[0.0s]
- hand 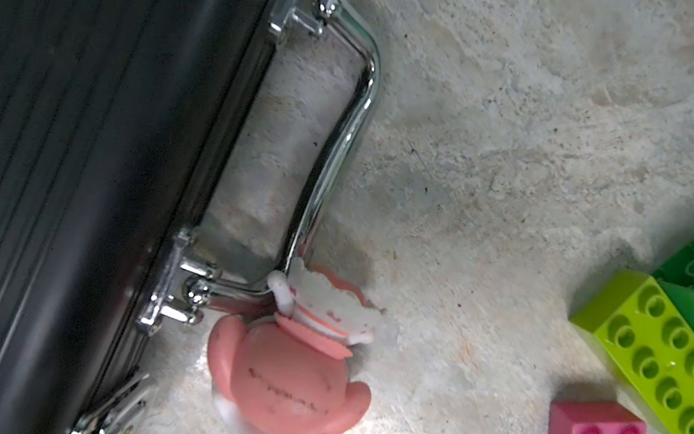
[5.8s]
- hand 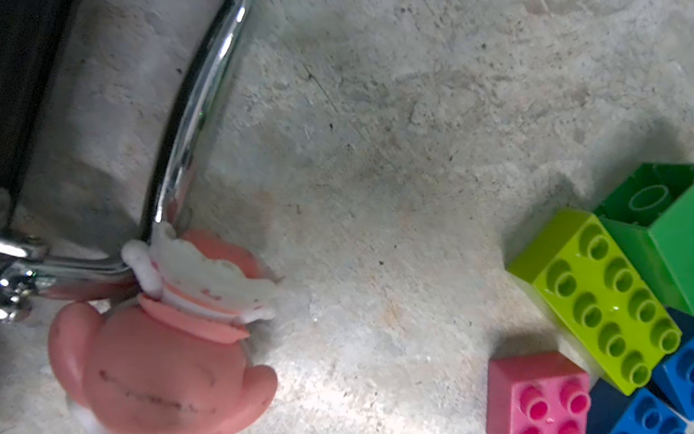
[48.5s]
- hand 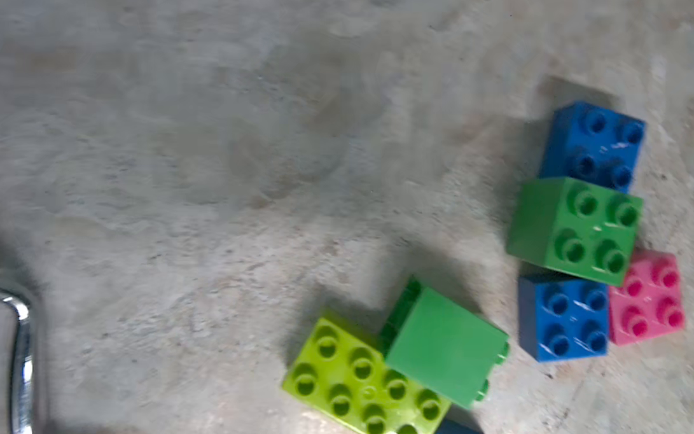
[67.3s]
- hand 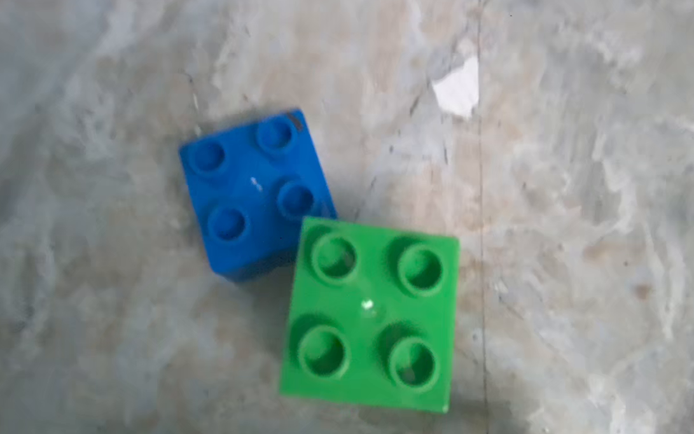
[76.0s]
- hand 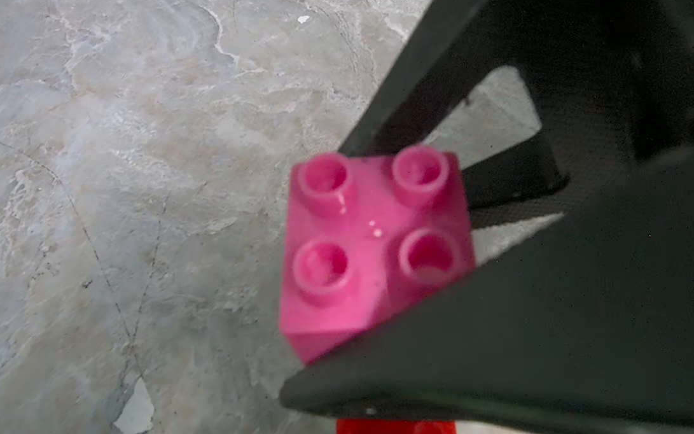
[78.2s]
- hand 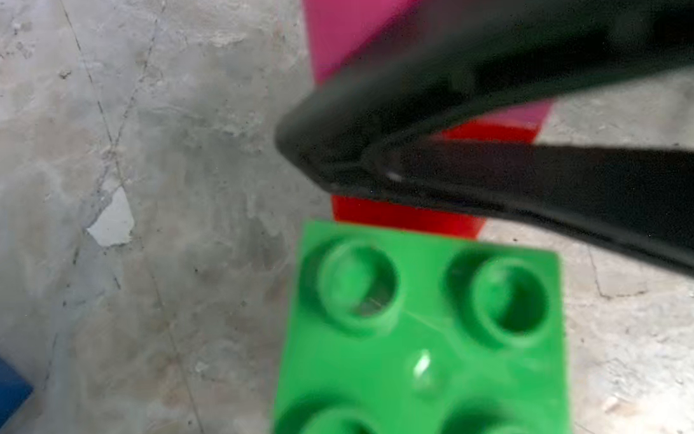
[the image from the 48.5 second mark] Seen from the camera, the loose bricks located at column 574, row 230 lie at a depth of 0.147 meters.
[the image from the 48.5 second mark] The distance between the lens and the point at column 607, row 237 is 0.147 meters.
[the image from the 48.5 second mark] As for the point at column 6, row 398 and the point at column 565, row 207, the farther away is the point at column 6, row 398.
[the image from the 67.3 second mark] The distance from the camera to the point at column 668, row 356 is 0.115 meters.
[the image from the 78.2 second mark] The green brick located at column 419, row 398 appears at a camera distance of 0.043 meters.
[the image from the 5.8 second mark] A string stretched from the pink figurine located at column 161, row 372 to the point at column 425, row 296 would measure 0.086 meters.
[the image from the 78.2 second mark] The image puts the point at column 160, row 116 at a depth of 0.178 meters.
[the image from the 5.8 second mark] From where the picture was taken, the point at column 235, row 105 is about 0.138 meters away.
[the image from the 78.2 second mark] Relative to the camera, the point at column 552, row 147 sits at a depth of 0.058 meters.
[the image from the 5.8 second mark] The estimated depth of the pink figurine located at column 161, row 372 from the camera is 0.110 meters.
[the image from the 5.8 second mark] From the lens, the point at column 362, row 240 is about 0.148 meters away.
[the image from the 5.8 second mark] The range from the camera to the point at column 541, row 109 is 0.149 meters.
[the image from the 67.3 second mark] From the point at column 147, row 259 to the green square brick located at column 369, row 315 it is 0.074 meters.
